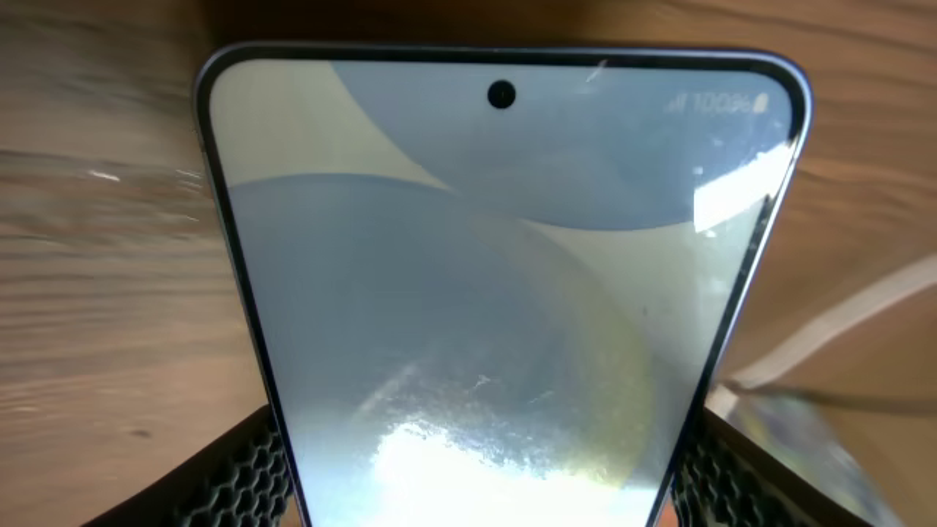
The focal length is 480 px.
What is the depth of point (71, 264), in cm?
8.8
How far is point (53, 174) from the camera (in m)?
0.073
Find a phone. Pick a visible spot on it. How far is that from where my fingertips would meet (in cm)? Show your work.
Where the fingertips would meet: at (465, 432), depth ~ 9.5 cm
Phone: at (499, 205), depth ~ 6.4 cm
Ahead = object depth - fingertip depth = 6.4 - 9.5 = -3.1 cm
Right of the fingertips ~ 0.5 cm
Down from the fingertips ~ -4.2 cm
Total distance = sqrt(ahead**2 + right**2 + down**2) = sqrt((-3.1)**2 + 0.5**2 + (-4.2)**2) = 5.2 cm
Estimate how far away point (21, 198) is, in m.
0.075
